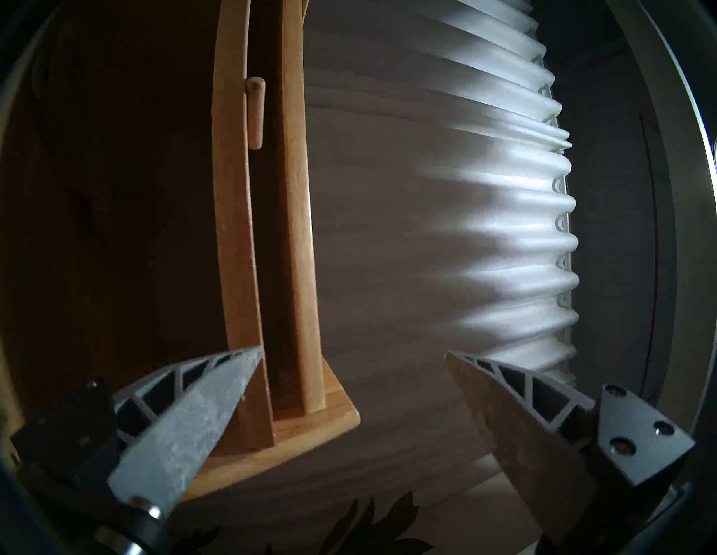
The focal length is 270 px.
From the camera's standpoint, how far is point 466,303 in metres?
1.29

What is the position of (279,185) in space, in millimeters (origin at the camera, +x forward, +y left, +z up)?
(168, 47, 57)

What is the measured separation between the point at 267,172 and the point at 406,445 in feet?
4.37

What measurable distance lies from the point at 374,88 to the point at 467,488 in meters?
2.05

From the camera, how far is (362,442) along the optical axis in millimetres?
1081

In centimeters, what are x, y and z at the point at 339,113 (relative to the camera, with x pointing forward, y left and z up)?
(100.0, 5.9, 62.2)

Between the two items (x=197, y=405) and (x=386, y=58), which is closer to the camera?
(x=197, y=405)

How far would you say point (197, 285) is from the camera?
1.301ft

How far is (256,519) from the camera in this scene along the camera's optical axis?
93.0 centimetres

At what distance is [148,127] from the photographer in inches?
13.71

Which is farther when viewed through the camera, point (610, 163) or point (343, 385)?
point (610, 163)

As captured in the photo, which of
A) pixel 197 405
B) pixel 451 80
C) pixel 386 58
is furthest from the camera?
pixel 451 80

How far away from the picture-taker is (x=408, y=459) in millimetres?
1173

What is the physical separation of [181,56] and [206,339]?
15.45 inches

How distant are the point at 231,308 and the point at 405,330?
42.75 inches

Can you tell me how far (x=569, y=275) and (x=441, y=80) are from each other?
1.33m

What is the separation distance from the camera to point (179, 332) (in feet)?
1.28

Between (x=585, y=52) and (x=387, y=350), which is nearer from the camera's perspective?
(x=387, y=350)

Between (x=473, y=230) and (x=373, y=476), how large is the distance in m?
1.22

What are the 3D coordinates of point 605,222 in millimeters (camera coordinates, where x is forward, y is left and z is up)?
(1540, -1661, 351)

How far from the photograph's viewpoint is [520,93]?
134.3cm

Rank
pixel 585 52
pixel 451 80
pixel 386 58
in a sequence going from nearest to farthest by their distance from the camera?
pixel 386 58 < pixel 451 80 < pixel 585 52

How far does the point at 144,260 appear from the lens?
35.6 cm
